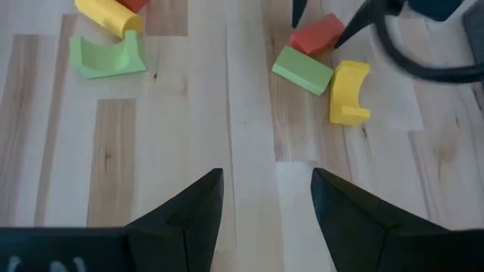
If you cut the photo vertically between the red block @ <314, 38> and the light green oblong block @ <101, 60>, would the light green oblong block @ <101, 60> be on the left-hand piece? yes
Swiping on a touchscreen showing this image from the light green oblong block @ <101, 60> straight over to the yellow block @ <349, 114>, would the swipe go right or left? right
